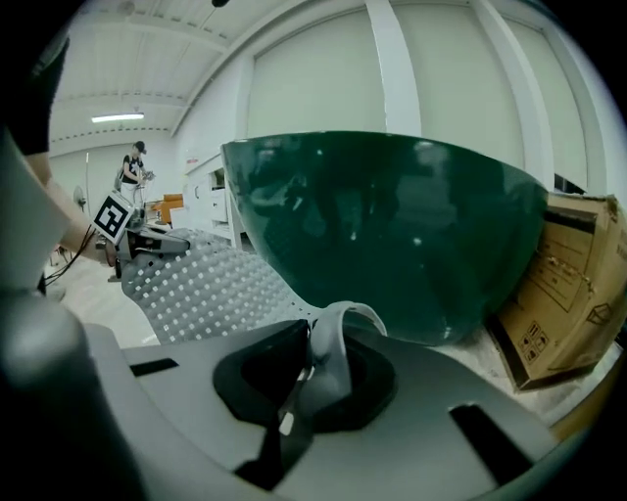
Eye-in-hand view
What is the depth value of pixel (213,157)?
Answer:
approximately 81.8 centimetres
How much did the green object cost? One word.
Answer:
Unknown
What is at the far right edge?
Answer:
A cardboard box.
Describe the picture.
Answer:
A fisheye view from a gripper shows a large glossy green bowl-shaped object, a cardboard box, a gray perforated surface and a person standing in the background of a white room.
